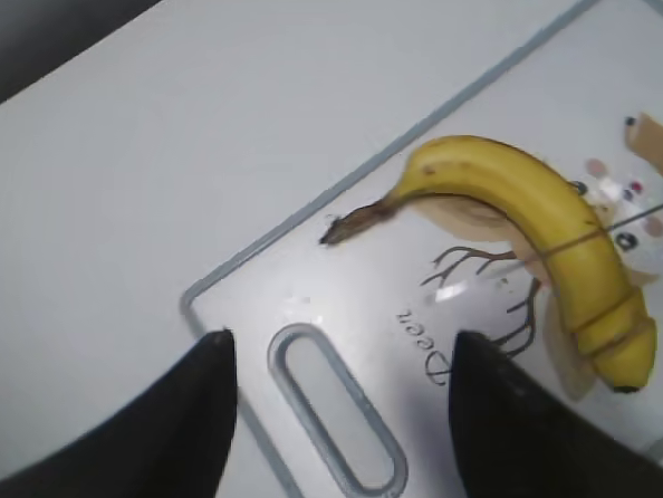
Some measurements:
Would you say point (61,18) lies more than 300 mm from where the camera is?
Yes.
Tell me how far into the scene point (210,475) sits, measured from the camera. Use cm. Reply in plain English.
From where the picture was taken, point (210,475) is about 10.3 cm away.
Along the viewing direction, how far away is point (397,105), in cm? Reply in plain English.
Along the camera's viewing axis, point (397,105) is 34.6 cm out.
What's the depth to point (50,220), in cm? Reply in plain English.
Looking through the camera, point (50,220) is about 37.0 cm away.
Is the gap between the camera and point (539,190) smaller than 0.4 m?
Yes.
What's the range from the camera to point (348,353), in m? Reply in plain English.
The depth of point (348,353) is 0.317 m.
